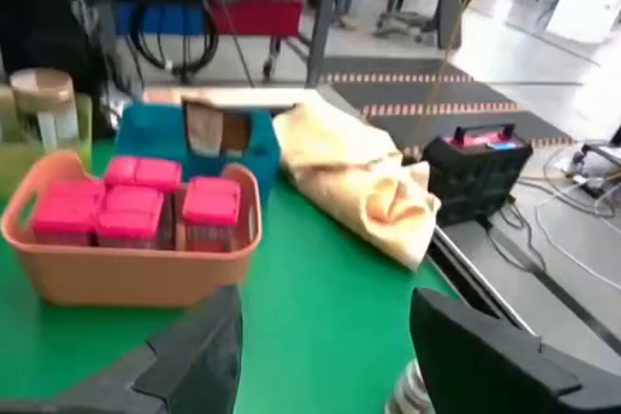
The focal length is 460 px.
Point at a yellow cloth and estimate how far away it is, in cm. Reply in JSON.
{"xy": [339, 153], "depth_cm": 57.1}
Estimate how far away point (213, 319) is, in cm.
8.4
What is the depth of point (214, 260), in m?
0.361
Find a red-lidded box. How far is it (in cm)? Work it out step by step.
Position in the image: (213, 193)
Edges: (181, 212), (237, 217)
Size in the image = √((237 − 181)² + (217 − 212)²) = 56 px
True size ≈ 4.7 cm
Depth = focal length × true size / size in the image = 460 × 4.7 / 56 = 38.6 cm
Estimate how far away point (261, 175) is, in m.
0.537
